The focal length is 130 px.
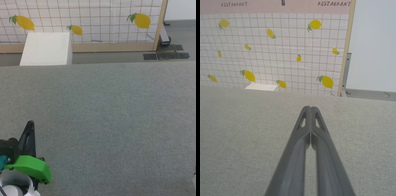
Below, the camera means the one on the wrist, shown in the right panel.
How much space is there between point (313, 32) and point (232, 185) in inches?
32.16

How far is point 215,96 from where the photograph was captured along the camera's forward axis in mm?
459

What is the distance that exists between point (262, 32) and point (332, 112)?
0.753 m

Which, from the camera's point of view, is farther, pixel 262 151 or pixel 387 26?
pixel 387 26

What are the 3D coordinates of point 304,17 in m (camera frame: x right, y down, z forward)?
(0.040, -0.470, 0.773)

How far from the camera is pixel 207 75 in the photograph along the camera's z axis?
1145 mm

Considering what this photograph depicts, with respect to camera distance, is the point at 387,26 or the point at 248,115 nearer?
the point at 248,115

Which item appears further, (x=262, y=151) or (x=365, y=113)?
(x=365, y=113)

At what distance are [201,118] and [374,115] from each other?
45.7cm

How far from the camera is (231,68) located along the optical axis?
105.9 cm

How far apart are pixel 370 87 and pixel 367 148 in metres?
0.928

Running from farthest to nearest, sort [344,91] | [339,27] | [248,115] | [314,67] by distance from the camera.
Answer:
[344,91] → [314,67] → [339,27] → [248,115]

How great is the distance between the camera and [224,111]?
0.375 meters

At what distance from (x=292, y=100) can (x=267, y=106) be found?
3.14 inches

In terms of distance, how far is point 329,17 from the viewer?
29.34 inches

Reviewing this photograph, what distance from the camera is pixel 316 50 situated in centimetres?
84.9

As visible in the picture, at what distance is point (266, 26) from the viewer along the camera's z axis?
0.845m

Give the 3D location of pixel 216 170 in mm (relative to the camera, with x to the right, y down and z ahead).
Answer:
(-139, 124, 234)

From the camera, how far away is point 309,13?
2.490ft

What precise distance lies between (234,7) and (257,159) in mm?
935

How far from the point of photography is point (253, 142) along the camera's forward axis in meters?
0.280

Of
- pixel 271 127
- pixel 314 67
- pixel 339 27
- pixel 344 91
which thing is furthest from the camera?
pixel 344 91

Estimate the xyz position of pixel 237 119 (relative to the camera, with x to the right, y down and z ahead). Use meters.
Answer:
(-0.151, 0.053, 0.347)
